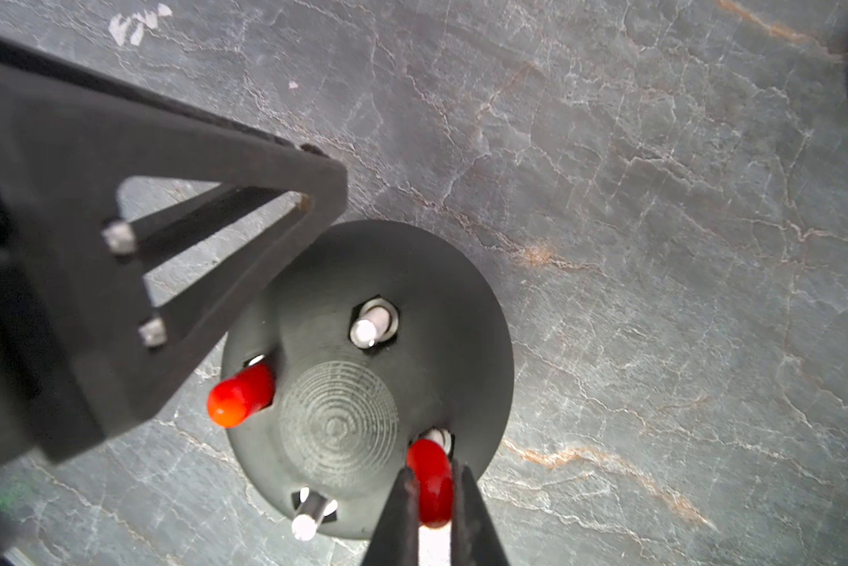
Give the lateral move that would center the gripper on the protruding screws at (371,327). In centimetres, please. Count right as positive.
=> -1.9
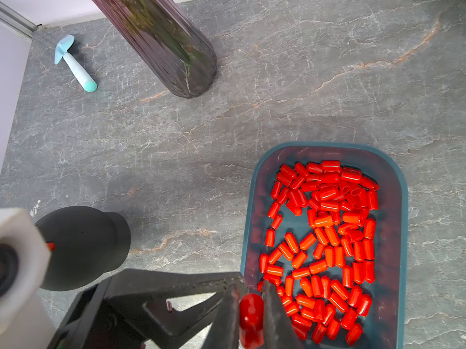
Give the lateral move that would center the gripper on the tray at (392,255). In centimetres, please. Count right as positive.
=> +15.1
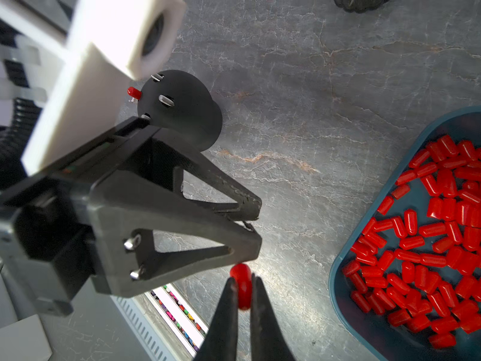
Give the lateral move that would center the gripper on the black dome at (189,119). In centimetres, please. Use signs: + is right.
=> -7.5
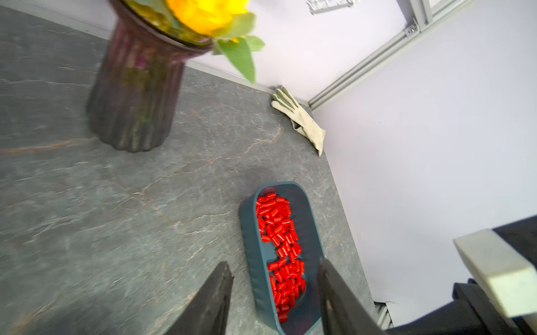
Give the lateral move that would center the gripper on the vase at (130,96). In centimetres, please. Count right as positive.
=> -16.0
